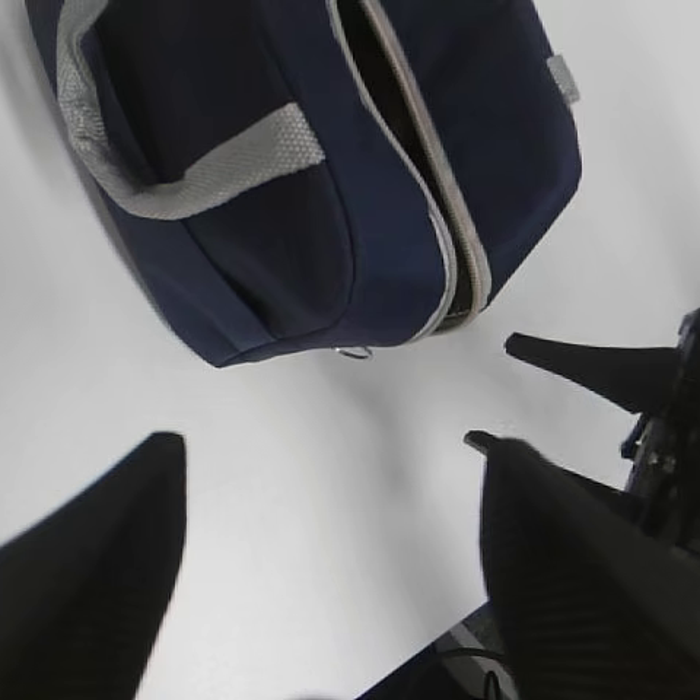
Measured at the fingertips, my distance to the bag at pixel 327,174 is 11.6 centimeters.
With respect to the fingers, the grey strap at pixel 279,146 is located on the left.
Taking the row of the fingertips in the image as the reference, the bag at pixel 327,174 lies above it.
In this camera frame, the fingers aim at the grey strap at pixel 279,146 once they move up.
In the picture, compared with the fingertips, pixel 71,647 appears lower.
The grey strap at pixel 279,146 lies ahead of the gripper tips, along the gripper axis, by 11.4 centimeters.
